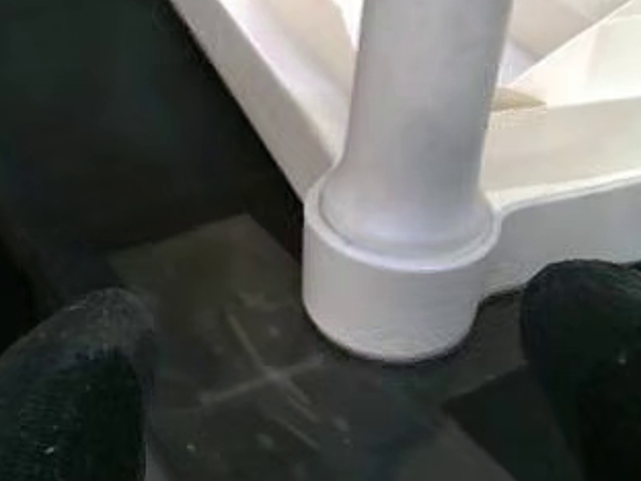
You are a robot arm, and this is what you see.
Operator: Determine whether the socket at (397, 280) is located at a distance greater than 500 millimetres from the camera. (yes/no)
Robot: No
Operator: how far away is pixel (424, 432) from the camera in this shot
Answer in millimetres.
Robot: ~221 millimetres
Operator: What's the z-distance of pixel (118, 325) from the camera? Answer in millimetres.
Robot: ~89 millimetres
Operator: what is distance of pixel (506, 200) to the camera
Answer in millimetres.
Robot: ~242 millimetres
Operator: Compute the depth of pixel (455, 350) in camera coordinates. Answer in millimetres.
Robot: ~244 millimetres
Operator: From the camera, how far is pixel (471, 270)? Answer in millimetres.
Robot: ~225 millimetres
